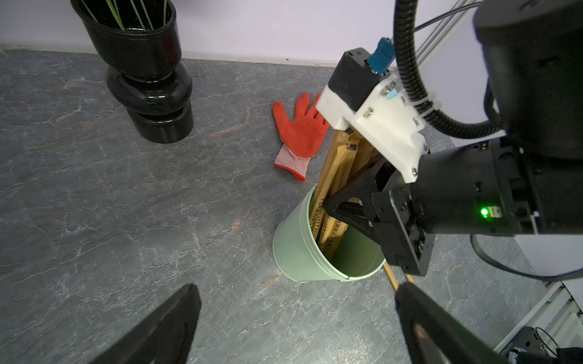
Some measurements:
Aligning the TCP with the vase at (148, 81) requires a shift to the left.
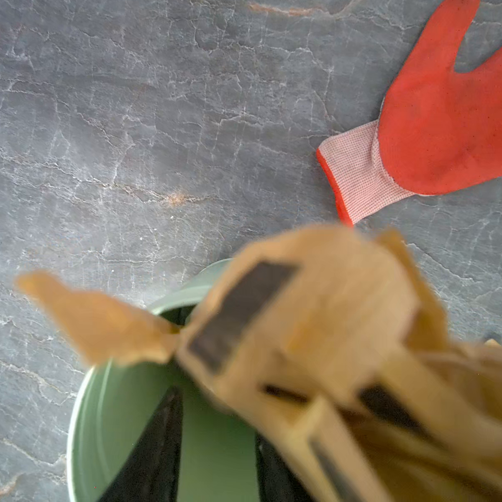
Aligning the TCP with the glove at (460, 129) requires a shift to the right.
